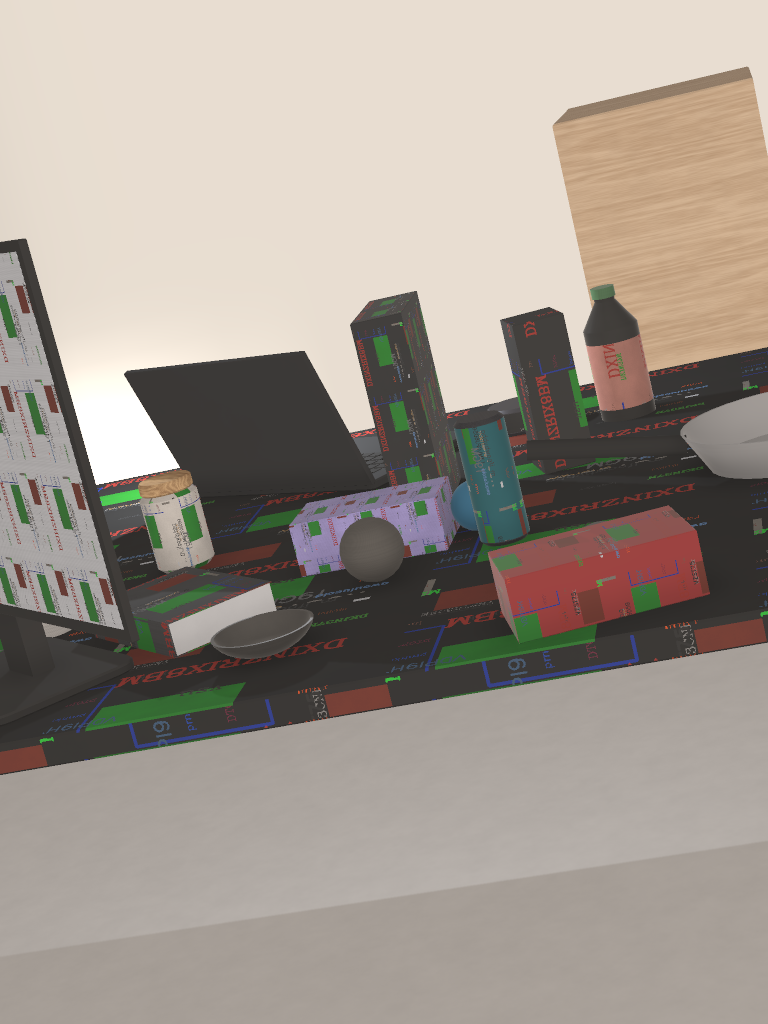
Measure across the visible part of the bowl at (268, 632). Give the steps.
Real size ≈ 9.9 cm
Edges: (218, 650), (312, 618)
Apparent size = sqrt((312 - 218)^2 + (650 - 618)^2) = 99 px
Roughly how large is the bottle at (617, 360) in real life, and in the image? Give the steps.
Real size ≈ 17.2 cm
Edges: (601, 285), (630, 419)
Apparent size = sqrt((630 - 601)^2 + (419 - 285)^2) = 137 px
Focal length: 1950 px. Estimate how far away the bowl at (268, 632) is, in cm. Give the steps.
Depth = focal length * real size / apparent size = 1950 * 9.9 / 99 = 195.0 cm
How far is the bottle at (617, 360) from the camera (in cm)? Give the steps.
Depth = focal length * real size / apparent size = 1950 * 17.2 / 137 = 244.8 cm
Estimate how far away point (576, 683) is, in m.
4.358
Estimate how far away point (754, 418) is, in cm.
219.6
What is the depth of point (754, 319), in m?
4.966
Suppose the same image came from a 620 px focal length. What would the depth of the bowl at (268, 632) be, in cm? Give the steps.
Depth = focal length * real size / apparent size = 620 * 9.9 / 99 = 62.0 cm
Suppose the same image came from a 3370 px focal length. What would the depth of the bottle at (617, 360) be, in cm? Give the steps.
Depth = focal length * real size / apparent size = 3370 * 17.2 / 137 = 423.1 cm
